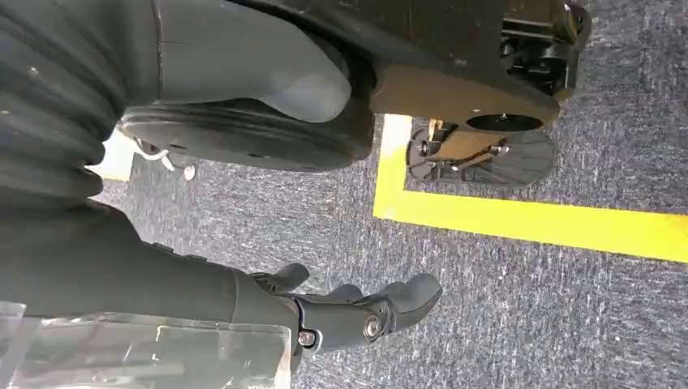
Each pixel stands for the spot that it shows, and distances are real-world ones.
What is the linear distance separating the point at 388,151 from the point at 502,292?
22.3 cm

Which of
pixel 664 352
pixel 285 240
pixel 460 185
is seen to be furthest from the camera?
pixel 285 240

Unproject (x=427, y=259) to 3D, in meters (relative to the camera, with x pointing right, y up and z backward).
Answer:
(0.102, -0.077, -0.431)

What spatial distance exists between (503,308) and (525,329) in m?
0.028

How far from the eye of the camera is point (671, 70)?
0.312 metres

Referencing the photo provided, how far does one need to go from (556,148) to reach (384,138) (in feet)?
0.676

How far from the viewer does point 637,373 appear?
31.1cm

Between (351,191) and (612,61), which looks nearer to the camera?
(612,61)

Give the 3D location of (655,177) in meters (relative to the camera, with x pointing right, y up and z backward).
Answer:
(0.281, 0.018, -0.314)

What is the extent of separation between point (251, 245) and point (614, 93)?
1.819 feet

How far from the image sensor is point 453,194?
16.53 inches

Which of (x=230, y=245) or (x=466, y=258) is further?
(x=230, y=245)

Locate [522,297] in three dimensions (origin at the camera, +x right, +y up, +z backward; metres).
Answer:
(0.187, -0.106, -0.367)

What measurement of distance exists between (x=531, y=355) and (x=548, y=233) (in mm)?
126

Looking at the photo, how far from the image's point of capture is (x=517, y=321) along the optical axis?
36.8 cm

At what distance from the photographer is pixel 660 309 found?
1.001 ft

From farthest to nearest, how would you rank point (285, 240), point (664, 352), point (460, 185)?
1. point (285, 240)
2. point (460, 185)
3. point (664, 352)

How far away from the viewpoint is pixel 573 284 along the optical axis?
342 mm

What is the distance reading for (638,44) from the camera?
327 millimetres

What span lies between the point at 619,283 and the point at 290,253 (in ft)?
1.392

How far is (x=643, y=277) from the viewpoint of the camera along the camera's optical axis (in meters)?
0.313

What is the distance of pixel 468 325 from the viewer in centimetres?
39.6

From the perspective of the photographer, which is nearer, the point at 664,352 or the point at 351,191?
the point at 664,352
